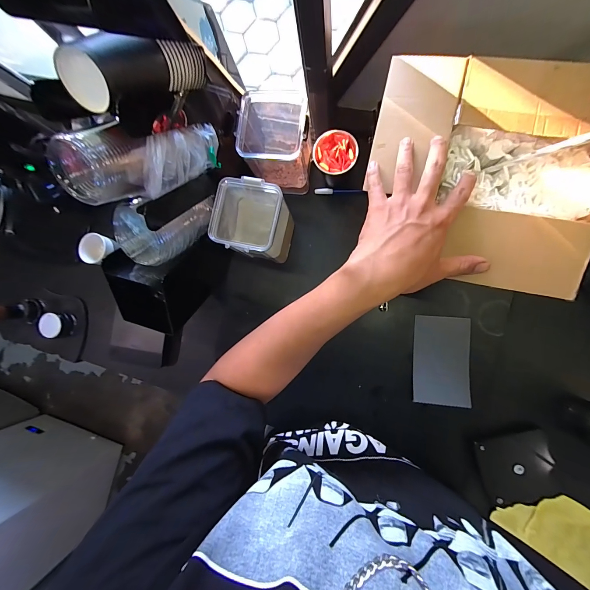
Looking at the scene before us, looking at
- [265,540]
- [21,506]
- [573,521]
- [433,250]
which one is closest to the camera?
[265,540]

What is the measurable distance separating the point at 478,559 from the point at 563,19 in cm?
64.8

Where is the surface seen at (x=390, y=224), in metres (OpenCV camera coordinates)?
(0.094, -0.069, 0.276)

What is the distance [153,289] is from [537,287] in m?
0.547

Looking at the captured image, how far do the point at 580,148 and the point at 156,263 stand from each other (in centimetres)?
54.5

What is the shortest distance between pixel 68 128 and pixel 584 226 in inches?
35.21

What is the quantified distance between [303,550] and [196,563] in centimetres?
7.0

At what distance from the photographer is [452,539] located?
0.237 m

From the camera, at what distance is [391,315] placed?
1.826 feet

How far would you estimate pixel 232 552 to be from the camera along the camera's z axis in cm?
19.4

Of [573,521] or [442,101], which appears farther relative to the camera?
[573,521]

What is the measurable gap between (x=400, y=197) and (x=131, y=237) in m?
0.381

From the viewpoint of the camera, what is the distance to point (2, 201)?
2.165ft

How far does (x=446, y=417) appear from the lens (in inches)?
21.15

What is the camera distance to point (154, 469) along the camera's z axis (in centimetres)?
23.4

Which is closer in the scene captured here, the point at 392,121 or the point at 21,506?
the point at 392,121

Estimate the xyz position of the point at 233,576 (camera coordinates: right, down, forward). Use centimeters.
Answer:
(-4.0, 18.4, 18.3)

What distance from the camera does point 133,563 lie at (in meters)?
0.179

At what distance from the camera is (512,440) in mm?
495

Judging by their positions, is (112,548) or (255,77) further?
(255,77)

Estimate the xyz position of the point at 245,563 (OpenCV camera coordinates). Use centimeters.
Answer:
(-3.3, 18.3, 19.1)

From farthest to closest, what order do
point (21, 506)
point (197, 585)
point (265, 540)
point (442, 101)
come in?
1. point (21, 506)
2. point (442, 101)
3. point (265, 540)
4. point (197, 585)

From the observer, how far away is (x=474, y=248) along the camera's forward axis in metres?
0.318
